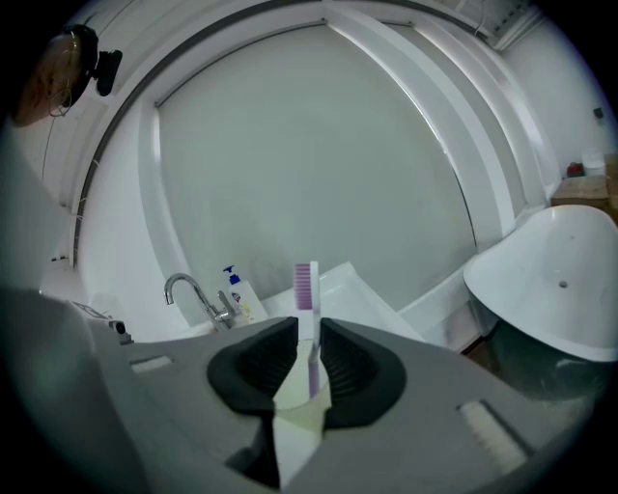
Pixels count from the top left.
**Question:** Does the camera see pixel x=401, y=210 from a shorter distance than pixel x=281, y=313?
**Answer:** No

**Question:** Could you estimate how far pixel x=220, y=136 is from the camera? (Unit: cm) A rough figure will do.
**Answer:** 58 centimetres

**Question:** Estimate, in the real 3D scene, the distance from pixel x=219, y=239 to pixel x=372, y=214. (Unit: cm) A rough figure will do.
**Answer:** 70 centimetres

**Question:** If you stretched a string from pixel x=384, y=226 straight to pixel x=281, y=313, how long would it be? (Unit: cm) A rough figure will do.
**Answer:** 54 centimetres

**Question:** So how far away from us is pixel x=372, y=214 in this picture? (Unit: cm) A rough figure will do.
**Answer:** 59 centimetres

